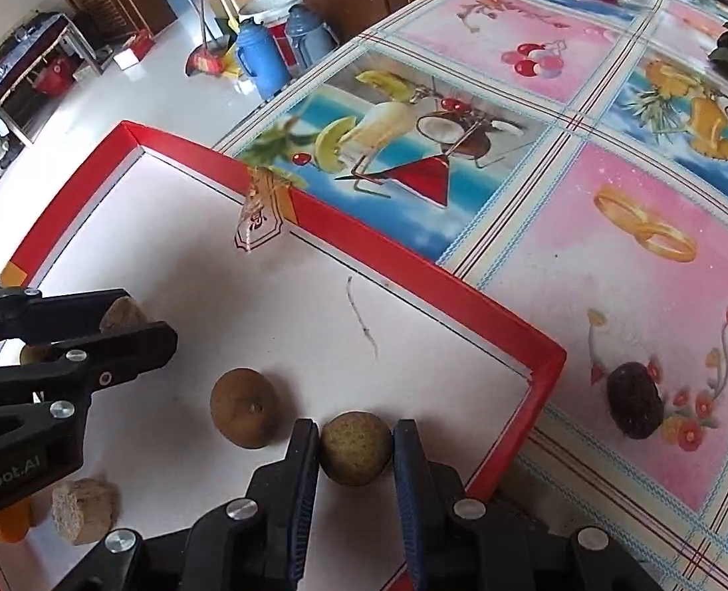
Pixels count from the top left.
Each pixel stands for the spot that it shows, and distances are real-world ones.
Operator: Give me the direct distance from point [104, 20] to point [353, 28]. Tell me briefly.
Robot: Straight-line distance, point [104, 20] to point [353, 28]: 3024 mm.
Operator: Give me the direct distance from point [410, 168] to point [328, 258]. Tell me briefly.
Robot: Straight-line distance, point [410, 168] to point [328, 258]: 65 mm.
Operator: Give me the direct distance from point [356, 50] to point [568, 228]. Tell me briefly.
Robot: Straight-line distance, point [356, 50] to point [568, 228]: 175 mm.
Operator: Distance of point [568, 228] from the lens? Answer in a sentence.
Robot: From where the picture was taken, point [568, 228] is about 158 mm away.
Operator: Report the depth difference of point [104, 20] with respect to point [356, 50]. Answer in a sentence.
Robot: The difference in camera distance, point [104, 20] minus point [356, 50], is 2311 mm.
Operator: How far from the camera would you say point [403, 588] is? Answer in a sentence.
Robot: The range from the camera to point [403, 588] is 89 mm.
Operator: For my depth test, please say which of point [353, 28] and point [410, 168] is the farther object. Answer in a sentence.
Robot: Out of point [353, 28] and point [410, 168], the one further from the camera is point [353, 28].
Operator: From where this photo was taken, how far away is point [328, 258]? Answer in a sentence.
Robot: The distance between the camera and point [328, 258] comes out to 160 mm.
